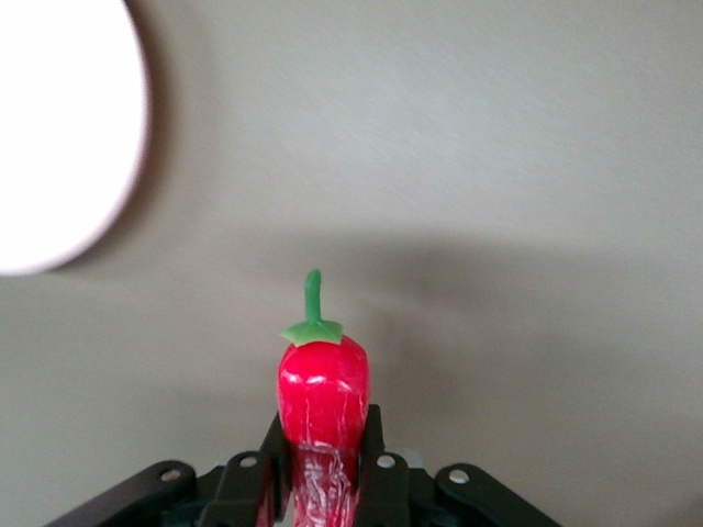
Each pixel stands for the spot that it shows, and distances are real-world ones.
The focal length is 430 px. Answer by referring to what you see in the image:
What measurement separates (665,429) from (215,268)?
0.262 m

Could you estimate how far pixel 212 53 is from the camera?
0.227m

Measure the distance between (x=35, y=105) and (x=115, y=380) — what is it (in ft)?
0.556

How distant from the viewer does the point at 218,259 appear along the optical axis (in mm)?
248

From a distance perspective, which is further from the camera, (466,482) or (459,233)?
(459,233)

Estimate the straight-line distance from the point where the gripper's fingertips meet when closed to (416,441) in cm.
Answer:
10.4

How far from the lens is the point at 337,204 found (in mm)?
232

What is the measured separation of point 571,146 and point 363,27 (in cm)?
12.0

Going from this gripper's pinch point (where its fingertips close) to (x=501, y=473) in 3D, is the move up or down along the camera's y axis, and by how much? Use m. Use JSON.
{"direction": "down", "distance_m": 0.056}

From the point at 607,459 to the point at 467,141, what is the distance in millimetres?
190

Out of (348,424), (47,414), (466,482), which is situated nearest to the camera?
(466,482)

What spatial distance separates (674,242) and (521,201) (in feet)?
0.252

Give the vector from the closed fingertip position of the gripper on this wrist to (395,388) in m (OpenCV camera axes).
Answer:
(0.034, 0.007, 0.081)

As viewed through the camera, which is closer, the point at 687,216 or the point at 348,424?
the point at 348,424

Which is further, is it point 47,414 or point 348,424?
point 47,414

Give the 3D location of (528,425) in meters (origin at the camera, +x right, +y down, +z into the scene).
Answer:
(0.097, 0.088, 0.236)

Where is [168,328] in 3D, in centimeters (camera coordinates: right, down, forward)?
(-11.4, 3.7, 26.0)

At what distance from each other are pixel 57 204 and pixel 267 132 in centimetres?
13.2

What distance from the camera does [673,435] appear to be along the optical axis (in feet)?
0.737

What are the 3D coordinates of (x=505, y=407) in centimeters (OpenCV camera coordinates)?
(8.4, 7.8, 23.6)

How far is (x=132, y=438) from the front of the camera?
0.913ft

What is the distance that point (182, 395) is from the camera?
26.7 centimetres

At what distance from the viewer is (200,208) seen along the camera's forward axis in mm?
243

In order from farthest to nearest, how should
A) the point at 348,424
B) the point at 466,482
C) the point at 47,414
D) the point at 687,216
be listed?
the point at 47,414 > the point at 687,216 > the point at 348,424 > the point at 466,482

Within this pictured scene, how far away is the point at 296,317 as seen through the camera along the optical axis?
24.7 centimetres

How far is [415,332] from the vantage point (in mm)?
237

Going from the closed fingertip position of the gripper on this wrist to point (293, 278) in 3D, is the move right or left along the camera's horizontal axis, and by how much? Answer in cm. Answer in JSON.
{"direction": "left", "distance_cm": 2.4}
